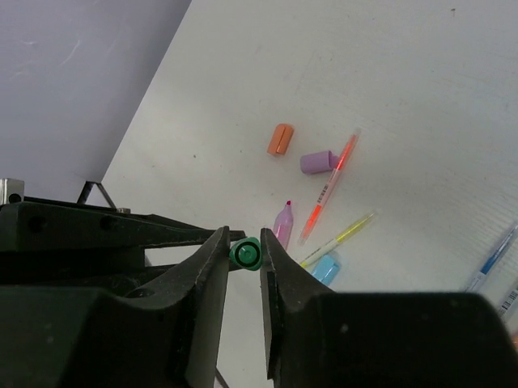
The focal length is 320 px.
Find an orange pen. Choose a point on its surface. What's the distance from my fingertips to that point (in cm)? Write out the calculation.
Where the fingertips would meet: pixel (245, 234), depth ≈ 14.9 cm
Orange pen: pixel (348, 149), depth ≈ 38.2 cm
Ahead = object depth - fingertip depth = 38.2 - 14.9 = 23.3 cm
Right of the fingertips ≈ 11.4 cm
Down from the fingertips ≈ -7.5 cm
Straight-line distance = sqrt(ahead^2 + right^2 + down^2) = sqrt(23.3^2 + 11.4^2 + (-7.5)^2) = 27.0 cm
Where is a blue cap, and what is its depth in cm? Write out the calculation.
Location: (324, 267)
Opposite edges: (318, 263), (335, 275)
Apparent size = sqrt((335 - 318)^2 + (275 - 263)^2) = 21 px
True size ≈ 2.3 cm
Depth = focal length * true size / apparent size = 320 * 2.3 / 21 = 35.0 cm
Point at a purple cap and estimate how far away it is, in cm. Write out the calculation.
Location: (320, 162)
Opposite edges: (300, 165), (338, 158)
Apparent size = sqrt((338 - 300)^2 + (165 - 158)^2) = 39 px
True size ≈ 4.7 cm
Depth = focal length * true size / apparent size = 320 * 4.7 / 39 = 38.6 cm
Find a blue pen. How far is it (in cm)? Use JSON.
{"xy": [479, 279], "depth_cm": 28.4}
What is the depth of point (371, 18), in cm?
39.5
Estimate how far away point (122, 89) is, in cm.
69.9
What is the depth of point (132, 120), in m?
0.707
